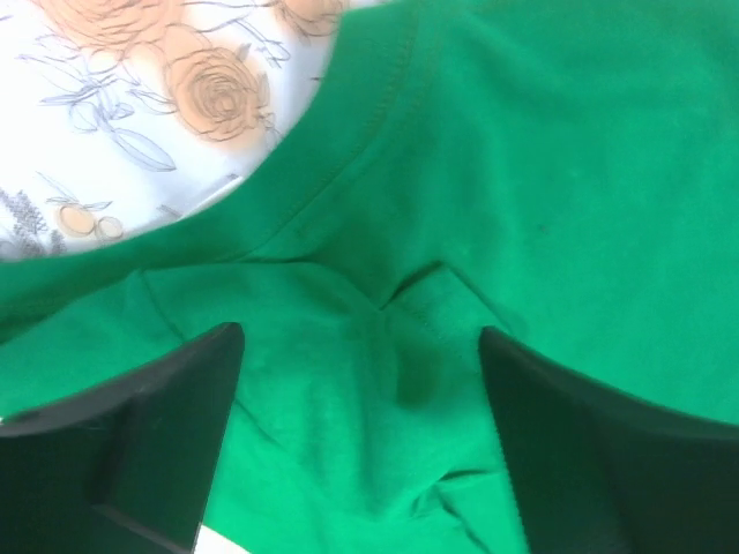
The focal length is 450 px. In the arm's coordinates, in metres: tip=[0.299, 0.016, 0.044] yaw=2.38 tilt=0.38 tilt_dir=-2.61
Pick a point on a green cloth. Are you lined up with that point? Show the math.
Green cloth: pixel (514, 166)
Where the gripper would land: (351, 303)
Offset right in the image ≈ 0.057 m
Offset up in the image ≈ 0.047 m
Image right, in the arm's axes = (cos(yaw), sin(yaw)) = (cos(2.38), sin(2.38)) = (-0.724, 0.690)
Image up, in the arm's axes = (-sin(yaw), cos(yaw)) = (-0.690, -0.724)
Move = offset right × image right + offset up × image up = 0.057 × (-0.724, 0.690) + 0.047 × (-0.690, -0.724) = (-0.074, 0.005) m
Target = tip + move = (0.299, 0.016) + (-0.074, 0.005) = (0.225, 0.021) m
Distance to move = √((-0.074)² + 0.005²) = 0.074 m
Lined up (within 0.02 m)? 0.074 ≥ 0.02, so no
